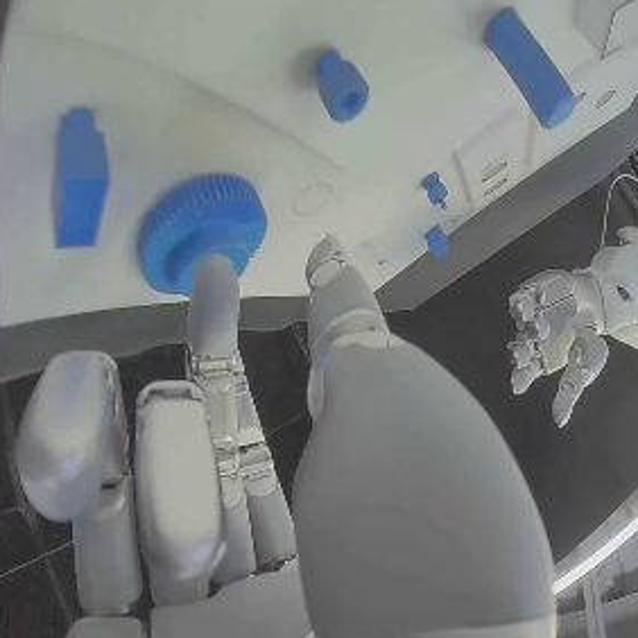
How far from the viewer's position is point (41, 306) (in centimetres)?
10.2

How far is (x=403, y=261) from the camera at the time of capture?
370 mm

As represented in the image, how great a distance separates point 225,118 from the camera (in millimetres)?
92

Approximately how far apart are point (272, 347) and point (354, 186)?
690 mm

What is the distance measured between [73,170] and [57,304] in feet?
0.284

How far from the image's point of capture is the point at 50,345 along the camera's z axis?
0.128m

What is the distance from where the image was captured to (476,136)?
0.182 metres

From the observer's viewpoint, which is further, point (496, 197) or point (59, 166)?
point (496, 197)

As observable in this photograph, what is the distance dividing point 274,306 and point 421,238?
169 mm

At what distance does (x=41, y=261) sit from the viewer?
0.086 meters

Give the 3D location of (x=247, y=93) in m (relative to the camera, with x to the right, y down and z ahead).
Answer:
(-0.020, -0.053, 0.080)

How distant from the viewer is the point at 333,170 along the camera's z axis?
0.496ft

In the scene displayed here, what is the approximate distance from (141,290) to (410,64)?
0.480 ft

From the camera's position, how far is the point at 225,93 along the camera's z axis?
0.076 m

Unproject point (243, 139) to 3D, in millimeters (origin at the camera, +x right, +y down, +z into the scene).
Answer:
(-27, -53, 104)

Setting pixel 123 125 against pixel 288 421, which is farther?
pixel 288 421
